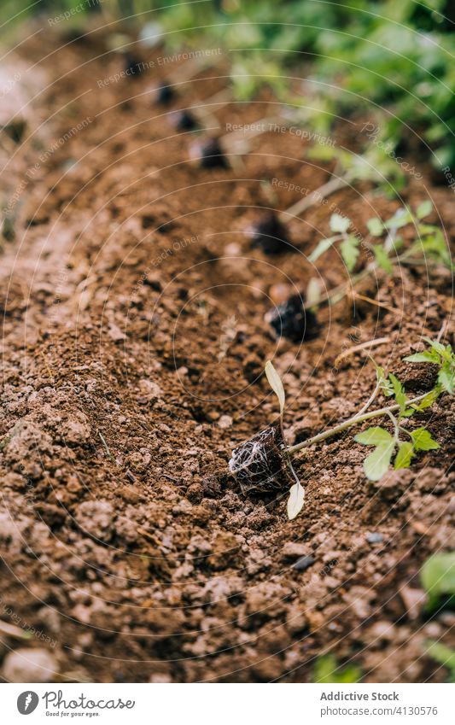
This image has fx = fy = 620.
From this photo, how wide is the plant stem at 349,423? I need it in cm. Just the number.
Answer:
0.4
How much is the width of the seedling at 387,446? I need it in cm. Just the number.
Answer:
8.9
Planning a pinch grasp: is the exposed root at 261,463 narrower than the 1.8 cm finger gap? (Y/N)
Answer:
N
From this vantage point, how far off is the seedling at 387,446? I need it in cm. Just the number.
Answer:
33.4
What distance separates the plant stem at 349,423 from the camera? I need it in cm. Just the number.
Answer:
36.4
